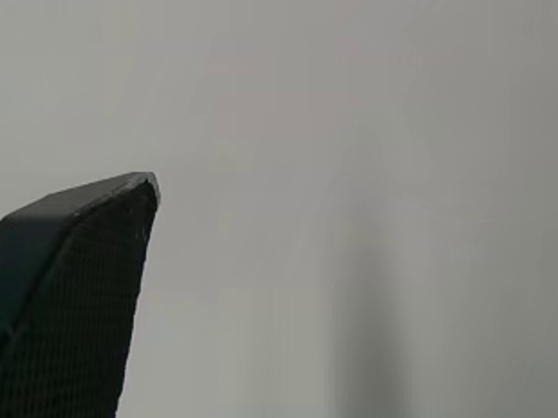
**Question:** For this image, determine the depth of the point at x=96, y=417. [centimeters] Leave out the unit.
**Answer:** 8

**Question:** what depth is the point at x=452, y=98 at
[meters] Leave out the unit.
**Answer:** 0.23

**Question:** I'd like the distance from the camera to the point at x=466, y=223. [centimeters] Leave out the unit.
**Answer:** 21

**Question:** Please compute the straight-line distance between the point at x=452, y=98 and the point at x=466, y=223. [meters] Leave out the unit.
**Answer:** 0.05

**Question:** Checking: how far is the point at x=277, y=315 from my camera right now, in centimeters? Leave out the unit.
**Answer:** 20

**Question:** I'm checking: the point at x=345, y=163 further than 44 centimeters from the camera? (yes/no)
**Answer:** No

